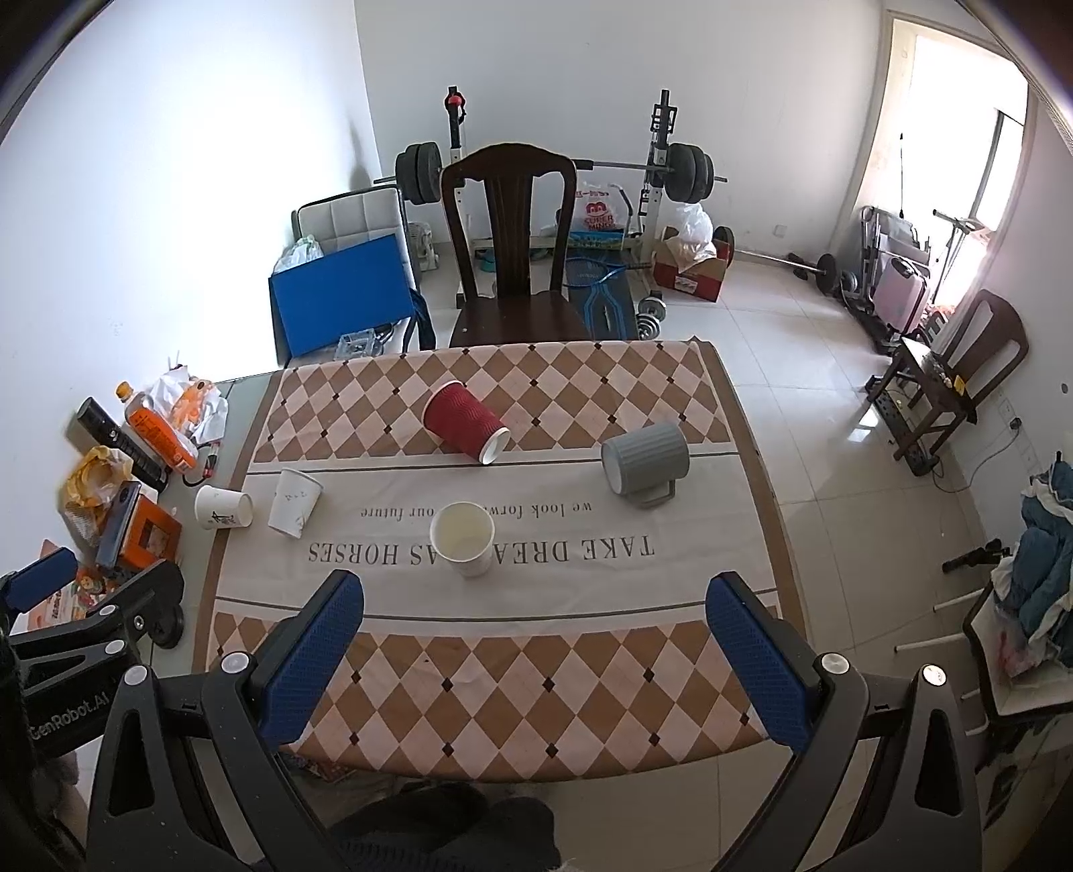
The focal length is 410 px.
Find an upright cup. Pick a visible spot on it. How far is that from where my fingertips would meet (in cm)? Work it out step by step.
Where the fingertips would meet: at (535, 569), depth ≈ 12.9 cm
Upright cup: at (463, 538), depth ≈ 48.5 cm
Forward = object depth − fingertip depth = 48.5 − 12.9 = 35.6 cm
Right of the fingertips ≈ -8.3 cm
Down from the fingertips ≈ 6.3 cm
Straight-line distance = √(forward² + right² + down²) = √(35.6² + (-8.3)² + 6.3²) = 37.1 cm
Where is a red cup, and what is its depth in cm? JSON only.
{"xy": [466, 420], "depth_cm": 57.3}
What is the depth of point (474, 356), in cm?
73.7
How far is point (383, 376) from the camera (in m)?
0.720
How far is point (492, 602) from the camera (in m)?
0.497
